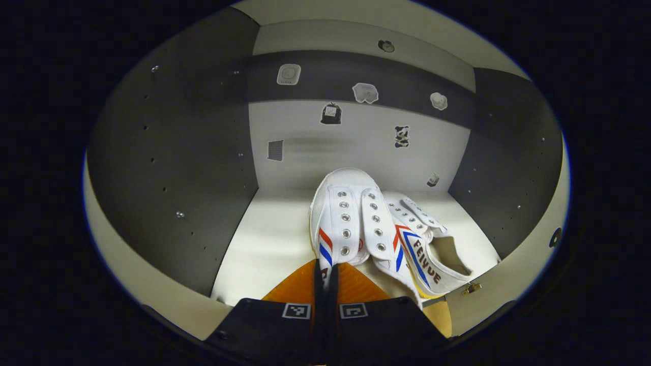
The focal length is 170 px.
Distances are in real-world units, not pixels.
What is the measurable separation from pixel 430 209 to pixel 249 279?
1.088 ft

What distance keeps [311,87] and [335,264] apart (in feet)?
0.811

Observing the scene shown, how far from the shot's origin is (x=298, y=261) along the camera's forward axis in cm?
17.9

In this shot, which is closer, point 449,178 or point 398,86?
point 398,86

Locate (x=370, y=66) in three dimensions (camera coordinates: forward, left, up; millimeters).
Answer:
(174, -68, 201)

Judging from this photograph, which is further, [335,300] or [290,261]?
[290,261]

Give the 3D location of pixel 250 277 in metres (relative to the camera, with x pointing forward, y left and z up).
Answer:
(0.149, 0.088, -0.126)

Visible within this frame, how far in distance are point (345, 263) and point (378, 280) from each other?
52mm

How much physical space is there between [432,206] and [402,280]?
0.237 m

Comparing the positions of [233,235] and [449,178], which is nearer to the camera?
[233,235]

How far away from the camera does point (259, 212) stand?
25.5cm

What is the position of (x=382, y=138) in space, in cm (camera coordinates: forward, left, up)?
(25.9, -10.0, 9.2)

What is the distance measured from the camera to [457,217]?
0.801 ft

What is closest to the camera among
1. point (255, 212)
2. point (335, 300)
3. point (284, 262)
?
point (335, 300)

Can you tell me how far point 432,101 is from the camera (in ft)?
0.684

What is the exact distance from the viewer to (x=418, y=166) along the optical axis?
297 millimetres

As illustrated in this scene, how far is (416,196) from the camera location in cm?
31.2

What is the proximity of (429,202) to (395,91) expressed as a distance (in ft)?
0.836

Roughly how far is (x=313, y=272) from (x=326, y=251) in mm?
25

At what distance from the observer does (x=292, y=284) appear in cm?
8.5

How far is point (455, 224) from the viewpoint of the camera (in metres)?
0.228

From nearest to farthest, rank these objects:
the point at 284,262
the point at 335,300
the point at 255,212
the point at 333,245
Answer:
1. the point at 335,300
2. the point at 333,245
3. the point at 284,262
4. the point at 255,212

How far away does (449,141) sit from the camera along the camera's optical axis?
26.2cm
